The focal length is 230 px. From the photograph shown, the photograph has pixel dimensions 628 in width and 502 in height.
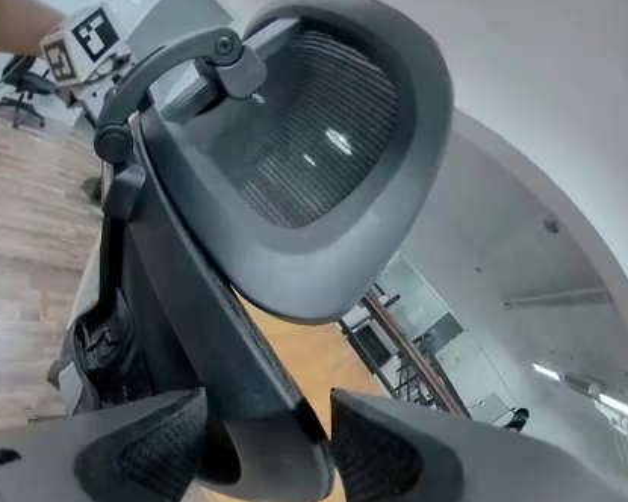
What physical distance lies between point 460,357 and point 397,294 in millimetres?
2363

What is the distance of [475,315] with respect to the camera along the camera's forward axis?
16.385 ft

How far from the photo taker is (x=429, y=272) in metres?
5.99

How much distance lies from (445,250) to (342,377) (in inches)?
200.11

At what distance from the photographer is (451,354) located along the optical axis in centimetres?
506.1

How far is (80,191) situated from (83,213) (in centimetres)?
31.8

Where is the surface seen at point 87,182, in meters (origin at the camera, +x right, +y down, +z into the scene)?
(-1.961, -0.697, 1.405)

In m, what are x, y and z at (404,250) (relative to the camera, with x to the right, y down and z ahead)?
(2.556, -0.049, 6.445)

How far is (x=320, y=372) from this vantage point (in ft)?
2.34

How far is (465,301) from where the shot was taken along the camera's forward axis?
17.022 ft

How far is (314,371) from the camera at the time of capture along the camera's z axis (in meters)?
0.69

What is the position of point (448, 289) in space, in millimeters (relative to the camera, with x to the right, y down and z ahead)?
(3446, 898, 5549)

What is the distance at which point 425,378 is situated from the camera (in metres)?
1.02

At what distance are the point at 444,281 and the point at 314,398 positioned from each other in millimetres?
6013

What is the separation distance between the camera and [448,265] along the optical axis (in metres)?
5.14

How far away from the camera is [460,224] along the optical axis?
4207 millimetres
